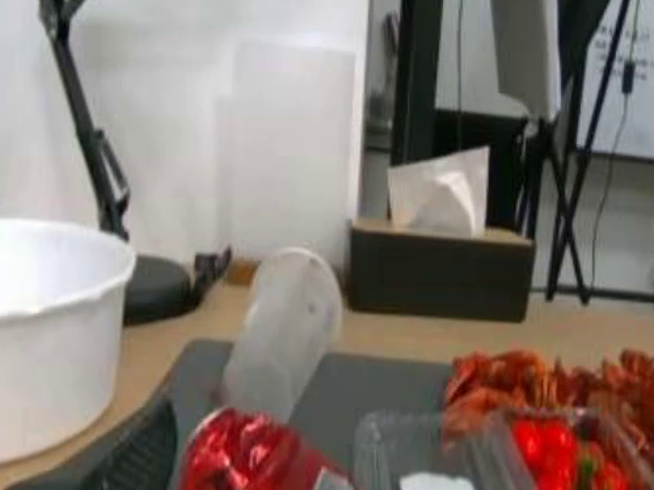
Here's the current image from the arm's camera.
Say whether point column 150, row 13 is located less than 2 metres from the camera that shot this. Yes
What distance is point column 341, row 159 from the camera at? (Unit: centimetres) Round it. 83 centimetres
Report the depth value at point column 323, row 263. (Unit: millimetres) 607 millimetres
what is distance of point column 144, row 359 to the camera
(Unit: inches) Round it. 25 inches
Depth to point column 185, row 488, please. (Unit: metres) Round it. 0.39 metres
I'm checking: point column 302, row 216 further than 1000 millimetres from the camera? No
